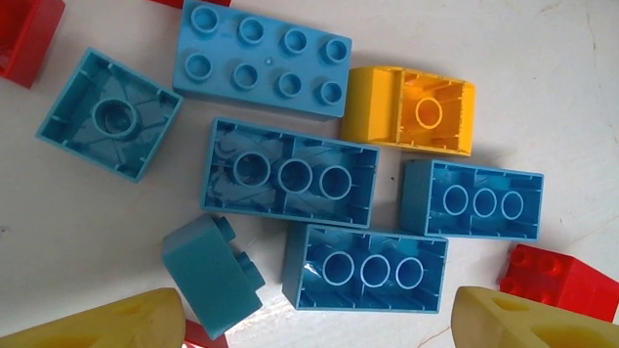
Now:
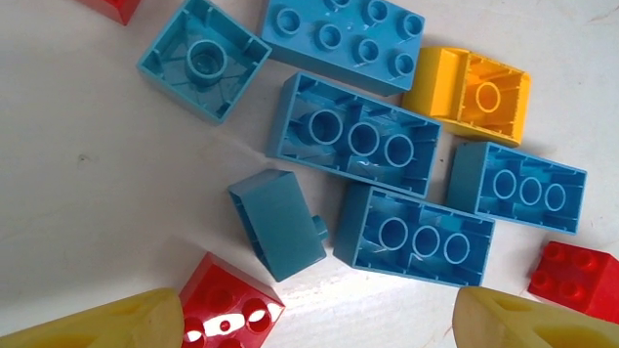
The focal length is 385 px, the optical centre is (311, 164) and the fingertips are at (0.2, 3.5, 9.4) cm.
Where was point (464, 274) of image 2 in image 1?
[420, 297]
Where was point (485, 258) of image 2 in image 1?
[441, 279]
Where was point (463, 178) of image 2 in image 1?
[412, 197]
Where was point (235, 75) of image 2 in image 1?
[155, 125]
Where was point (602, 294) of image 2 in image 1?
[567, 300]
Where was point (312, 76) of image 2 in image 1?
[231, 120]
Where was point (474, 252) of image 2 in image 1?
[430, 274]
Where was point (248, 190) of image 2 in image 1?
[170, 249]
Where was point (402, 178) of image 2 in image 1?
[348, 206]
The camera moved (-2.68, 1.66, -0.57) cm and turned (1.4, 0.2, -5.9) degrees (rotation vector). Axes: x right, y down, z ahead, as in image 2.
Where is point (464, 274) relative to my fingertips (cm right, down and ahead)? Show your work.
In image 1: (420, 297)
Lens distortion: small
Corrected for the turn = (420, 297) rotated by (-1.4, -0.2, 5.9) degrees = (405, 318)
Disparity in x = 405 - 464 = -59 px
Pixels from centre = 405 - 311 = 94 px
Depth = (focal length * move right - pixels from centre * move ahead) / disparity = (385 * (-2.68) - 94 * (-0.57)) / (-59) = (-1031.8 - (-53.58)) / (-59) = -978.22 / (-59) = 16.6 cm
Right of the camera = (x - centre x) * depth / focal length = (464 - 311) * 16.6 / 385 = 6.6 cm
Down from the camera = (y - centre y) * depth / focal length = (274 - 164) * 16.6 / 385 = 4.7 cm
Offset = (right, down, depth) - fingertips = (6.6, 4.7, 16.6) - (0.2, 3.5, 9.4) = (6.4, 1.2, 7.2) cm
Would closing now pinch that exact spot? no
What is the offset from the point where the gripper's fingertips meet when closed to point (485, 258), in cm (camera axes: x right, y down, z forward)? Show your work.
In image 1: (441, 279)
Lens distortion: small
Corrected for the turn = (441, 279) rotated by (-1.4, -0.2, 5.9) degrees = (427, 302)
Disparity in x = 427 - 485 = -58 px
Pixels from centre = 427 - 311 = 116 px
Depth = (focal length * move right - pixels from centre * move ahead) / disparity = (385 * (-2.68) - 116 * (-0.57)) / (-58) = (-1031.8 - (-66.12)) / (-58) = -965.68 / (-58) = 16.6 cm
Right of the camera = (x - centre x) * depth / focal length = (485 - 311) * 16.6 / 385 = 7.5 cm
Down from the camera = (y - centre y) * depth / focal length = (258 - 164) * 16.6 / 385 = 4.1 cm
Offset = (right, down, depth) - fingertips = (7.5, 4.1, 16.6) - (0.2, 3.5, 9.4) = (7.3, 0.6, 7.2) cm
Would closing now pinch that exact spot? no
